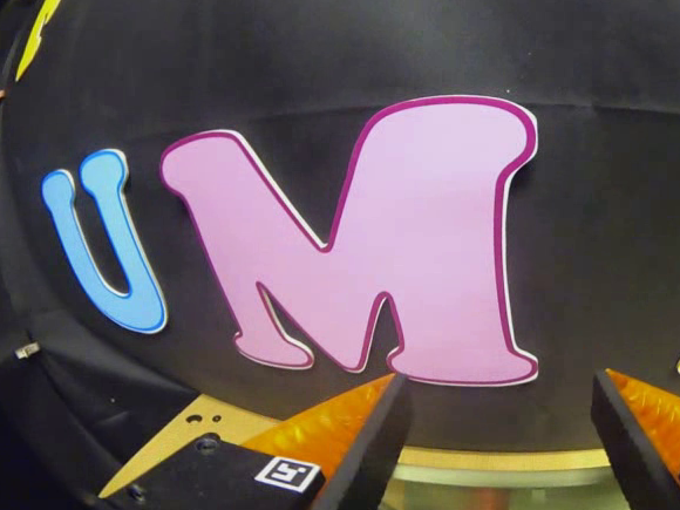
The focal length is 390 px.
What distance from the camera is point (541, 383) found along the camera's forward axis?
31.2cm

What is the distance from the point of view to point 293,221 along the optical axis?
308 mm

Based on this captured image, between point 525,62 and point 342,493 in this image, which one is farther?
point 525,62

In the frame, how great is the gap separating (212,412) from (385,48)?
909 millimetres

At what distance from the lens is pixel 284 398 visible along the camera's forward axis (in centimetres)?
52.9

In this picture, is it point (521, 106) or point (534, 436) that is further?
point (534, 436)

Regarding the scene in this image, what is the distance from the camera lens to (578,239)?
0.22 meters

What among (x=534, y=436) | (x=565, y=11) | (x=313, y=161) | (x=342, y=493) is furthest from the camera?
(x=534, y=436)

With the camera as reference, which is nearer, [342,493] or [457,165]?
[342,493]

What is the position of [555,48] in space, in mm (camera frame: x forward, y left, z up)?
(167, -117, 143)

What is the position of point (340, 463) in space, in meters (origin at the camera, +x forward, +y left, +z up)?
(0.090, 0.007, -0.064)

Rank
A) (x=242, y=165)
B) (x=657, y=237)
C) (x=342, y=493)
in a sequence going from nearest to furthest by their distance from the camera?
1. (x=342, y=493)
2. (x=657, y=237)
3. (x=242, y=165)

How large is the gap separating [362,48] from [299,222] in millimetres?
155

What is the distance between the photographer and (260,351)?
442mm

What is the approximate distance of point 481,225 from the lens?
24.3cm

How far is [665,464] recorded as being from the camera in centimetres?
5.4

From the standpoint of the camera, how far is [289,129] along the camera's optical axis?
0.895 feet

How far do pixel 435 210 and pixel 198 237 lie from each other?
0.817 feet

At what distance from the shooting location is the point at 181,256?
0.41 metres

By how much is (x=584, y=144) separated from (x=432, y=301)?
17.9 centimetres

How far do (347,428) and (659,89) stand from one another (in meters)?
0.26

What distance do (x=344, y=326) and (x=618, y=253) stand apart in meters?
0.25

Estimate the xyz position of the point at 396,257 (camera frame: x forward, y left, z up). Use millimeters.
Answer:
(284, -43, -2)
